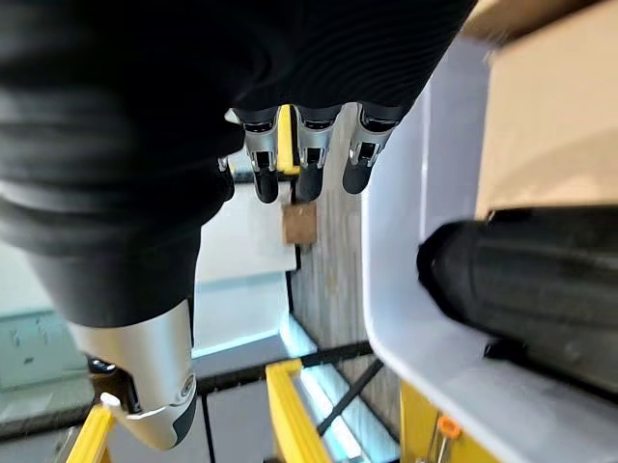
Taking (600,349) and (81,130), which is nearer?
(81,130)

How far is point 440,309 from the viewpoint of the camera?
15.51 inches

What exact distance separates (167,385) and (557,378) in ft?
1.22

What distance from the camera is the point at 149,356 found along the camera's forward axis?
7.2 centimetres

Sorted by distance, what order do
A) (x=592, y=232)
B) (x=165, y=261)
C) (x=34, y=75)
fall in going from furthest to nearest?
1. (x=592, y=232)
2. (x=165, y=261)
3. (x=34, y=75)

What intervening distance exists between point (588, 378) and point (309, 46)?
366 millimetres

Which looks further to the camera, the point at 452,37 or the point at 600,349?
the point at 600,349

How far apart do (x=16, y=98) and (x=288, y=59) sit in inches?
1.83

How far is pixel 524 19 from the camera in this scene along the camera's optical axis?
240 mm

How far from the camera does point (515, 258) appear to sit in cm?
30.6

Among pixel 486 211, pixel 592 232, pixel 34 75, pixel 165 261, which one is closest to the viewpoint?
pixel 34 75

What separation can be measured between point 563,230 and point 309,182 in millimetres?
240

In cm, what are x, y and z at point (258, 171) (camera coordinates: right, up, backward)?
(-1.9, 4.1, -16.5)

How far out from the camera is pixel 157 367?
74mm

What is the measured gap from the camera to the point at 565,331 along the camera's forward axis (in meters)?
0.28

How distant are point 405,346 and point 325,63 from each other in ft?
1.21

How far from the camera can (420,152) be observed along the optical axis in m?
0.36

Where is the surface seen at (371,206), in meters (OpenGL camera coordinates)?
(0.095, 0.047, -0.367)

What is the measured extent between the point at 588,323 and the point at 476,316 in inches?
4.31

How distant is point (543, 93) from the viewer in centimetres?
25.3

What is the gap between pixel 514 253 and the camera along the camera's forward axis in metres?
0.30

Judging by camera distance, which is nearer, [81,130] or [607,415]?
[81,130]

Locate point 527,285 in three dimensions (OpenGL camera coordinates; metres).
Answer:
(0.232, -0.040, -0.301)
